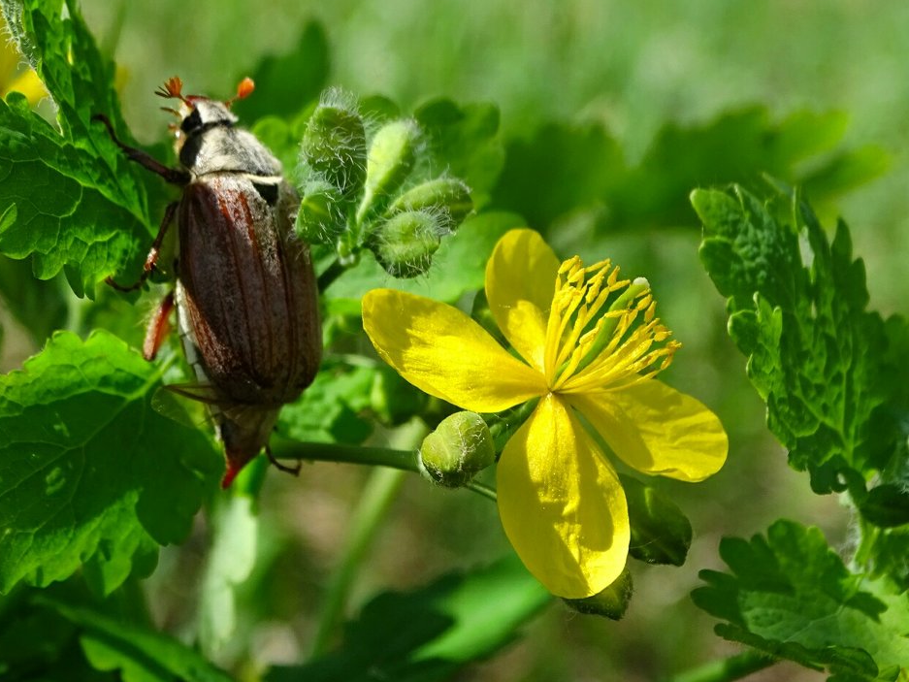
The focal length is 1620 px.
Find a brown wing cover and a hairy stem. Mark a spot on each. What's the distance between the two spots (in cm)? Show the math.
Brown wing cover: at (247, 290), depth ≈ 10.6 cm
Hairy stem: at (367, 528), depth ≈ 15.2 cm
Difference in the image plane ≈ 2.3 cm
Depth difference = 15.2 - 10.6 = 4.6 cm
Straight-line distance = sqrt(difference in the image plane^2 + depth difference^2) = sqrt(2.3^2 + 4.6^2) = 5.1 cm
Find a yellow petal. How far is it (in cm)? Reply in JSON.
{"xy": [562, 504], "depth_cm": 10.6}
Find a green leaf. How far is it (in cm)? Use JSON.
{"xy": [676, 165], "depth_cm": 15.2}
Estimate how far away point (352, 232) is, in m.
0.110
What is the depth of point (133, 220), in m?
0.112
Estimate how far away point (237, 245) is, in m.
0.107
